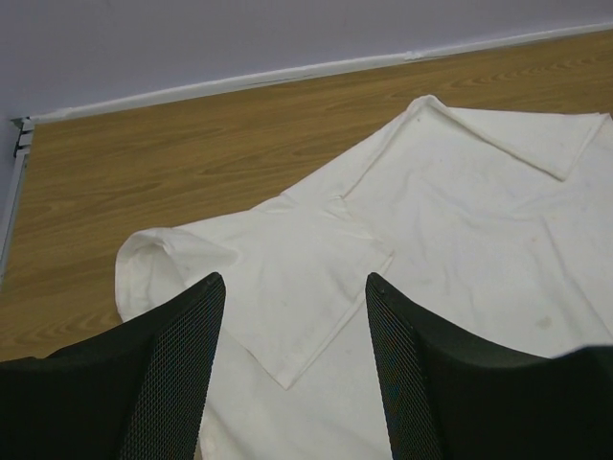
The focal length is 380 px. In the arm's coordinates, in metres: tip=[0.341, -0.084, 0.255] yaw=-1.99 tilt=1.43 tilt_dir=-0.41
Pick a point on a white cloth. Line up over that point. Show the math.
White cloth: pixel (480, 210)
Spot straight below the gripper: (309, 387)
Gap right in the picture: about 0.202 m
Gap up in the picture: about 0.193 m
Picture right, in the arm's axes = (cos(yaw), sin(yaw)) = (cos(-1.99), sin(-1.99)) = (-0.407, -0.913)
Picture up, in the arm's axes = (-sin(yaw), cos(yaw)) = (0.913, -0.407)
Move = gap right * picture right + gap up * picture up = 0.202 * (-0.407, -0.913) + 0.193 * (0.913, -0.407) = (0.094, -0.263) m
Goal = tip + move = (0.341, -0.084) + (0.094, -0.263) = (0.435, -0.347) m
Distance to move = sqrt(0.094^2 + (-0.263)^2) = 0.279 m
Lined up already (within 0.02 m)? 0.279 >= 0.02, so no
